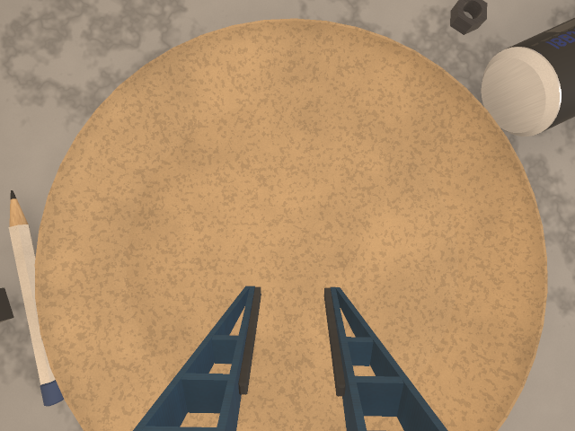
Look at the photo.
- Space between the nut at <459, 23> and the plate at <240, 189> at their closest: 53 mm
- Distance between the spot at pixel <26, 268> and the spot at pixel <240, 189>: 133 mm
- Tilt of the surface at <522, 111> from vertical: 0°
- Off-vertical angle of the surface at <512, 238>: 53°
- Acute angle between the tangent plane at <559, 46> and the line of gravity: 65°
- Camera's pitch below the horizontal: 85°
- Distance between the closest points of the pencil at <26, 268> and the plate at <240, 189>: 19 mm
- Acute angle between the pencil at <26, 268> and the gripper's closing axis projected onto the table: 75°
